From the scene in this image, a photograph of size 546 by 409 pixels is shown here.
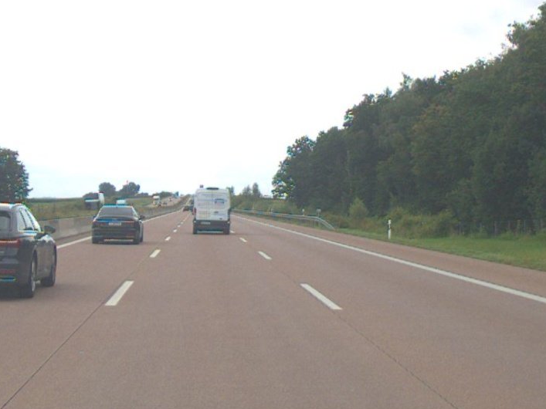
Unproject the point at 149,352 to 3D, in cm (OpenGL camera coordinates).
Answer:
(-131, -149, -1310)

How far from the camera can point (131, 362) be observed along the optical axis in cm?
1226

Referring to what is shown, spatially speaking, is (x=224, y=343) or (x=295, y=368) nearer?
(x=295, y=368)

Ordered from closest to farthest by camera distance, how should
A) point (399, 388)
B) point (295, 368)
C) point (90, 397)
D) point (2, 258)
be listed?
point (90, 397)
point (399, 388)
point (295, 368)
point (2, 258)

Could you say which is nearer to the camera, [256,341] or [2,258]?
[256,341]

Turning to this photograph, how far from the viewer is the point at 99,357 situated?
41.2 ft

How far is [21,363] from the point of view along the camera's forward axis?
1200 cm

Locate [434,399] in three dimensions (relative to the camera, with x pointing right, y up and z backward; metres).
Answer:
(1.32, -1.52, -10.23)

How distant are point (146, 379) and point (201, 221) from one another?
176 ft

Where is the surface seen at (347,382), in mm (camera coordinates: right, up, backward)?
(663, -1510, -11114)

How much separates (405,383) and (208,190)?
54.3 meters

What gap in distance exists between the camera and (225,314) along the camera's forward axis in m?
18.0

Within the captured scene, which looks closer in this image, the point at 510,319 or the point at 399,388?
the point at 399,388

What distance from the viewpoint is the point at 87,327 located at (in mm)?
15807

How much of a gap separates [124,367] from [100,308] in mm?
6871

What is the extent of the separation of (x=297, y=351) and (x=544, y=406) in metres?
3.93

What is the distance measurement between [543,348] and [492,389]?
11.8 feet

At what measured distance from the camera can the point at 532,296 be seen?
22.6 metres

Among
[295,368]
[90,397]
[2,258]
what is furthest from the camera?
[2,258]

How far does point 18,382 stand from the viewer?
10.8 m

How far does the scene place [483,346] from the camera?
14.2 meters

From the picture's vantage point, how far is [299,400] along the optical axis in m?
10.1

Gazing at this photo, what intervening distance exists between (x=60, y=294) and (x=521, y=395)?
1213cm
